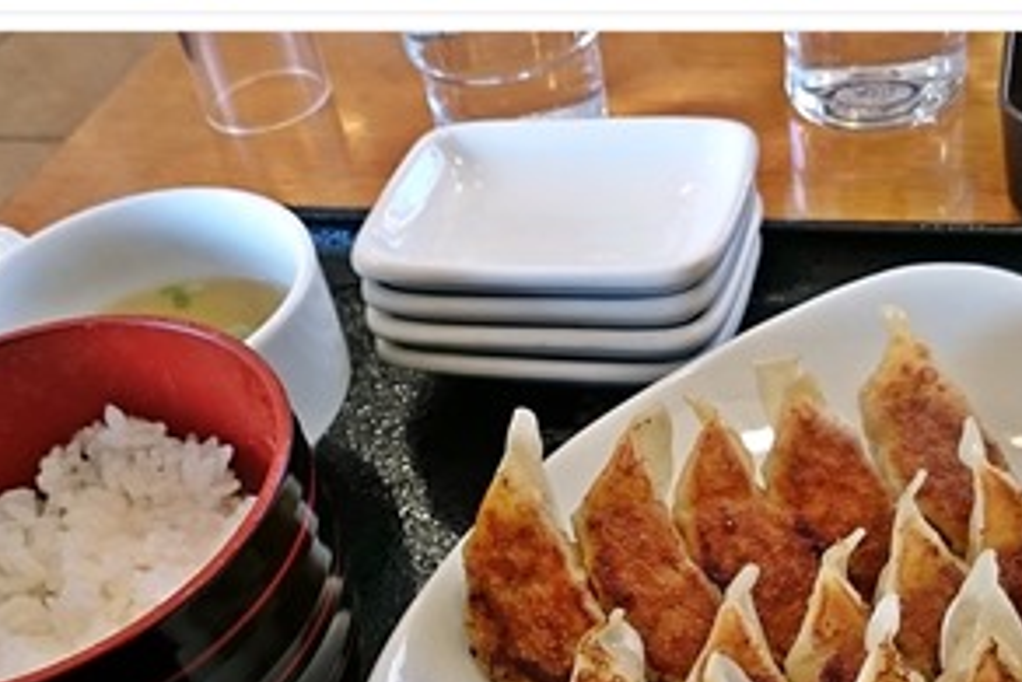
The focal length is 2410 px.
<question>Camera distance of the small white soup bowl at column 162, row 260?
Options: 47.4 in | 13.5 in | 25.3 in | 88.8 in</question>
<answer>25.3 in</answer>
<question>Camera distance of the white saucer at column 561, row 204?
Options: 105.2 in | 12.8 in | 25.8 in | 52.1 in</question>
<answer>25.8 in</answer>
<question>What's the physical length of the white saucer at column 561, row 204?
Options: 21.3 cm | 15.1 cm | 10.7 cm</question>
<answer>10.7 cm</answer>
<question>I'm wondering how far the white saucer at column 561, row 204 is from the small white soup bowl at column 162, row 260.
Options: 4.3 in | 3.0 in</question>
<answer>4.3 in</answer>
